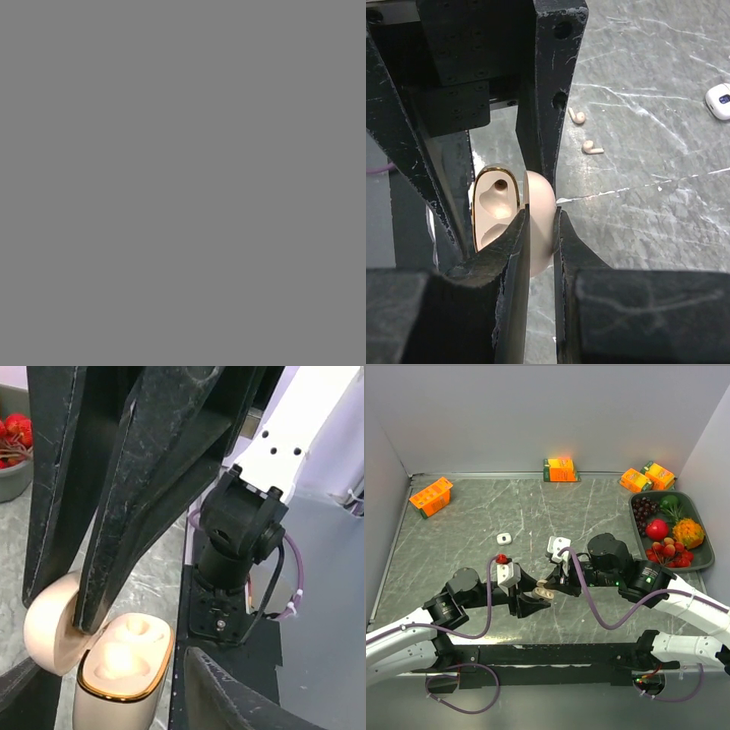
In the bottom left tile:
How far off are the gripper fingertips from the case located at (117, 708) in centimetres? A rough figure will do. Tell me briefly. Around 5 centimeters, I'd say.
